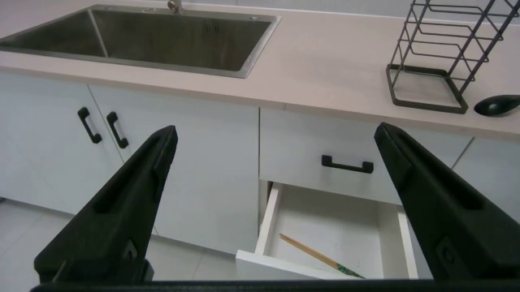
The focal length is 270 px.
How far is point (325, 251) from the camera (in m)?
0.708
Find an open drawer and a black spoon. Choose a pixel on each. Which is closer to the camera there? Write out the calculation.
Open drawer: at (269, 219), depth ≈ 62.1 cm
Black spoon: at (497, 103), depth ≈ 45.2 cm
Compare the depths: 45.2 < 62.1
Closer to the camera: black spoon
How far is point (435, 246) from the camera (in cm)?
8.9
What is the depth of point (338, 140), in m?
0.528
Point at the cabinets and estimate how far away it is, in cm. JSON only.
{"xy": [187, 162], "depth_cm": 67.2}
